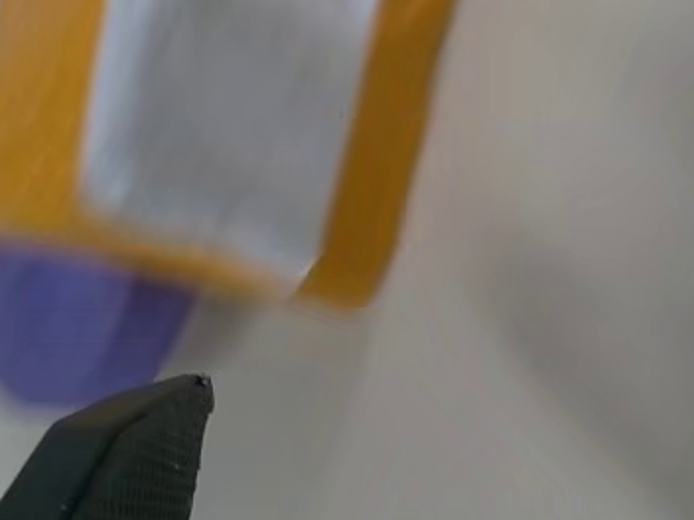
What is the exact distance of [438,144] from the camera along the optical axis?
23.7cm

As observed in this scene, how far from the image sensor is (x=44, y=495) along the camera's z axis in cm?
6.6

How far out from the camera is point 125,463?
0.243 feet

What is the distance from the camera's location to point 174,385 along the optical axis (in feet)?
0.301

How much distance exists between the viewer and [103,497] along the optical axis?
0.069 meters
